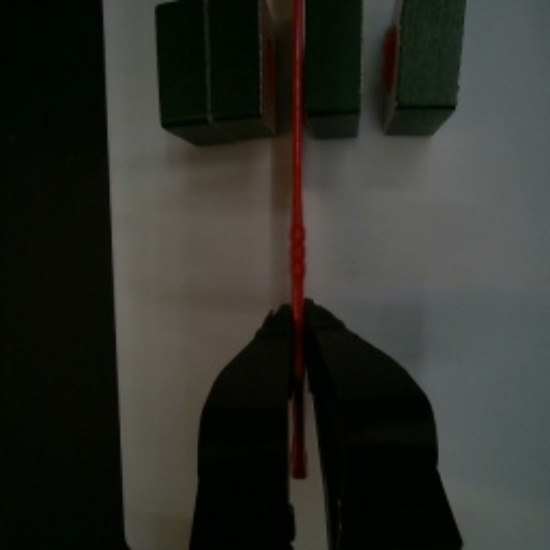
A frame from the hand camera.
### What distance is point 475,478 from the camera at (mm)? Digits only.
167

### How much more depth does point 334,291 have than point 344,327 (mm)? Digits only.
60

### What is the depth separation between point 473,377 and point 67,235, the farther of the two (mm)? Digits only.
37

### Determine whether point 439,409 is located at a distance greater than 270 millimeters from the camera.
Nope.

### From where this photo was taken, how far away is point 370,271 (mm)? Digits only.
167

